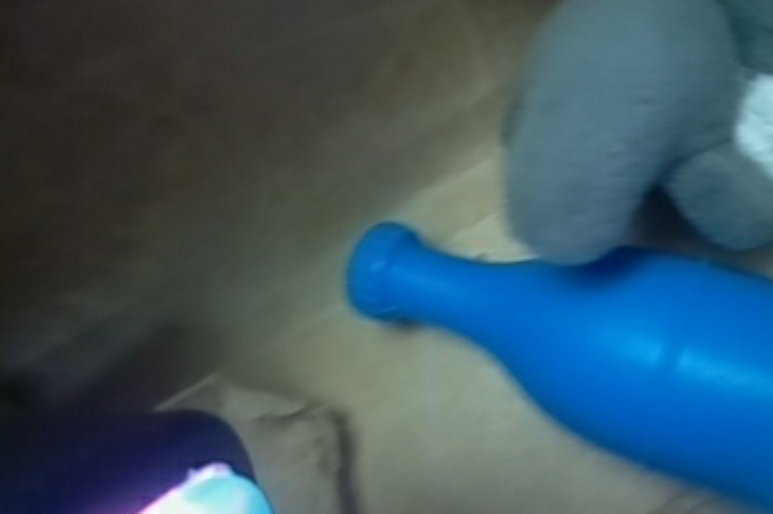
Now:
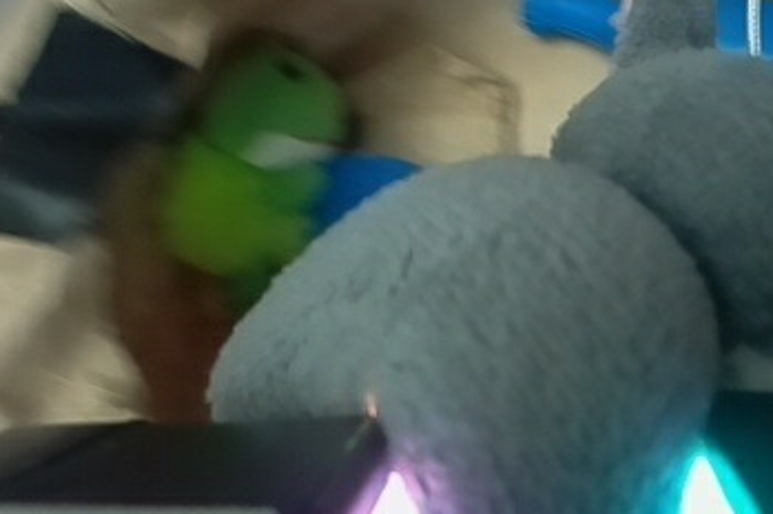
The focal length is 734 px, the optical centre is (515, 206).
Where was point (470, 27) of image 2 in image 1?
[275, 333]
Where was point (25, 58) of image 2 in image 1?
out of view
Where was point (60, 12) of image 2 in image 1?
out of view
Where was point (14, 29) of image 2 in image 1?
out of view
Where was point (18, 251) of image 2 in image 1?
out of view
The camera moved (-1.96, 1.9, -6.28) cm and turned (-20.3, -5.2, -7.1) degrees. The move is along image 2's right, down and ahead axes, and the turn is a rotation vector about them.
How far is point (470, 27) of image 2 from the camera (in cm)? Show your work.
In image 1: (275, 333)
Lens distortion: small
With the camera's turn undone = (275, 333) rotated by (20.3, 5.2, 7.1) degrees = (348, 44)
Disparity in x = 348 − 470 = -122 px
Pixels from centre = 348 − 515 = -167 px
Depth = (focal length × move right − pixels from centre × move ahead) ÷ disparity = (734 × (-1.96) − (-167) × (-6.28)) ÷ (-122) = (-1438.64 − 1048.76) ÷ (-122) = -2487.4 ÷ (-122) = 20.4 cm
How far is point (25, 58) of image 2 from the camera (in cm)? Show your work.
In image 1: out of view, so can't triangulate
Estimated depth ≈ 11.2 cm
